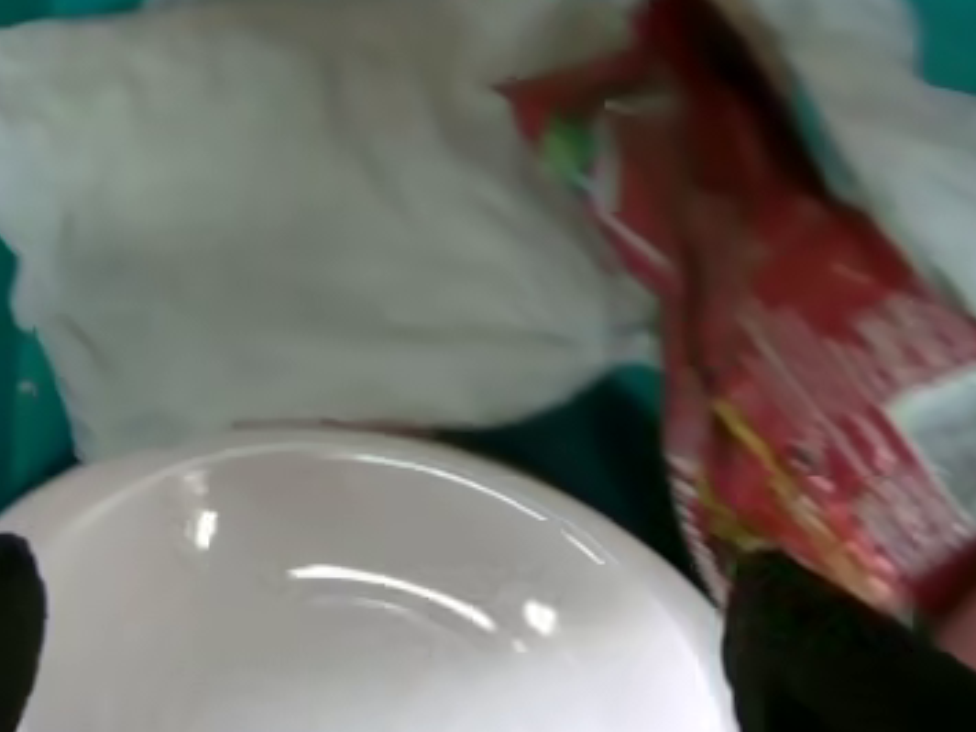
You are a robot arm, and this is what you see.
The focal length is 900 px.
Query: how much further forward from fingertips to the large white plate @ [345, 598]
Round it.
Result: Approx. 6 cm.
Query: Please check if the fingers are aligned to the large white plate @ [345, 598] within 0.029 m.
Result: Nope.
